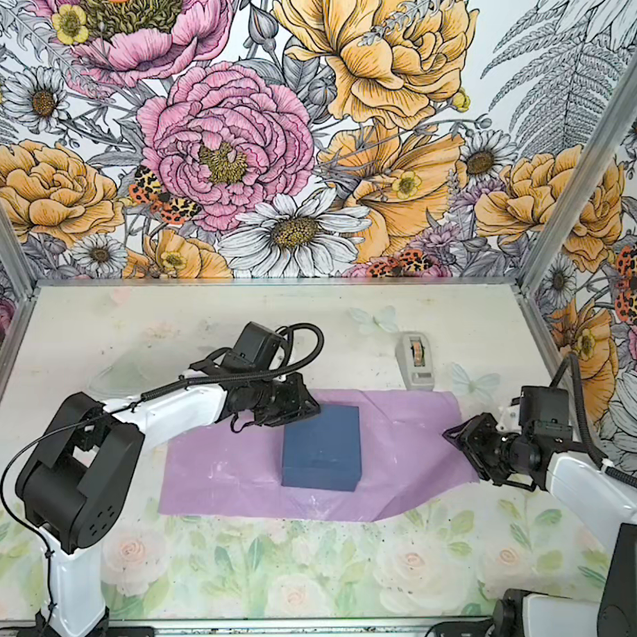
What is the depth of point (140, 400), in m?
0.578
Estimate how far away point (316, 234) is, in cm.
119.3
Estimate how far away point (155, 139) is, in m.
1.017
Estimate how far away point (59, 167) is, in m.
1.058
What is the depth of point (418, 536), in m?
0.868
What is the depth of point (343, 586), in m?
0.817
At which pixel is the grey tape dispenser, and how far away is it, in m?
(413, 347), 1.061 m
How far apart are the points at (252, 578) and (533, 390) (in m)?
0.505
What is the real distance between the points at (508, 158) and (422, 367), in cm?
45.0
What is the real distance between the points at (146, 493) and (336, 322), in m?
0.542
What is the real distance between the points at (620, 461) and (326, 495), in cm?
56.0
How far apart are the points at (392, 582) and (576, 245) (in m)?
0.794
